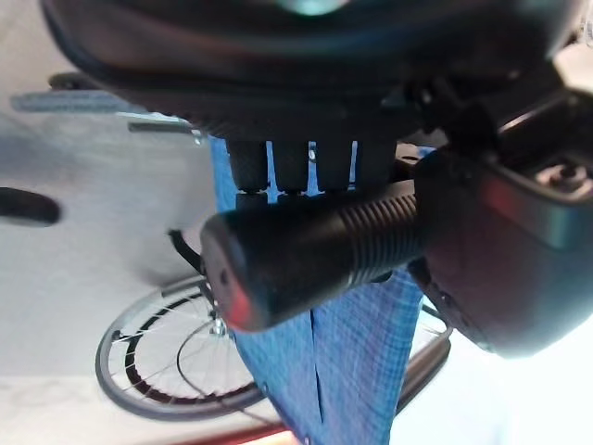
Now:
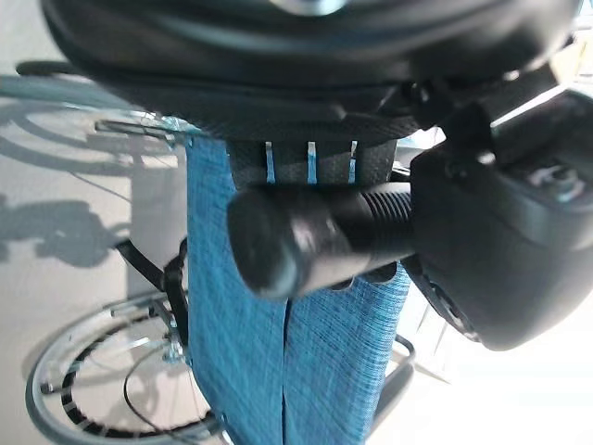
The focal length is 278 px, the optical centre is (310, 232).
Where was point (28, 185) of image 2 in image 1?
[85, 183]
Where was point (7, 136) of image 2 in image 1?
[61, 140]
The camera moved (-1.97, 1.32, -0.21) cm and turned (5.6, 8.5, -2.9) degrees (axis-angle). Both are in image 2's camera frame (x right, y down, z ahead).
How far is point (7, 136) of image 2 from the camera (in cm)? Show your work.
Match in image 1: (61, 140)
Lens distortion: too large to triangulate
Depth ~ 50.6 cm
